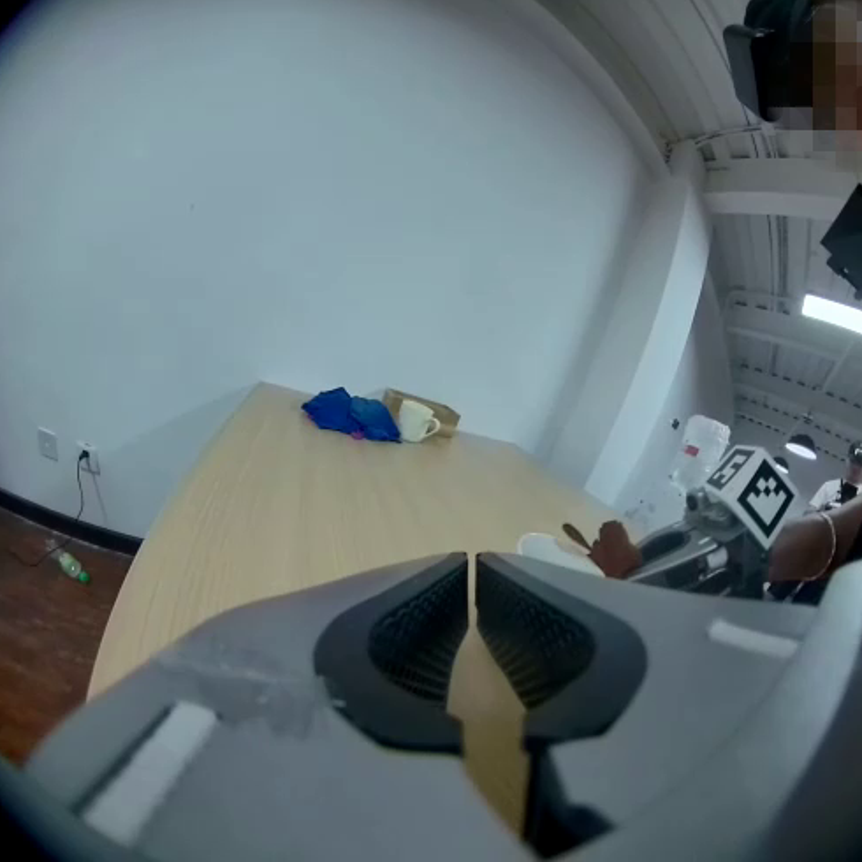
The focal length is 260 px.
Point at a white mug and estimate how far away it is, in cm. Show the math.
Location: (417, 423)
Edge pixels: (403, 401), (424, 437)
Apparent span = √((424 - 403)² + (437 - 401)²) = 42 px
Actual span ≈ 10.4 cm
Depth = focal length · actual span / apparent span = 260 · 10.4 / 42 = 64.4 cm
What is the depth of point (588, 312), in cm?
103.1
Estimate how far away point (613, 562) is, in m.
0.22
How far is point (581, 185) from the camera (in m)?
0.85
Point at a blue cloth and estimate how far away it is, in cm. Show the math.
Location: (331, 410)
Edge pixels: (306, 402), (395, 423)
Apparent span = √((395 - 306)² + (423 - 402)²) = 91 px
Actual span ≈ 20.9 cm
Depth = focal length · actual span / apparent span = 260 · 20.9 / 91 = 59.7 cm
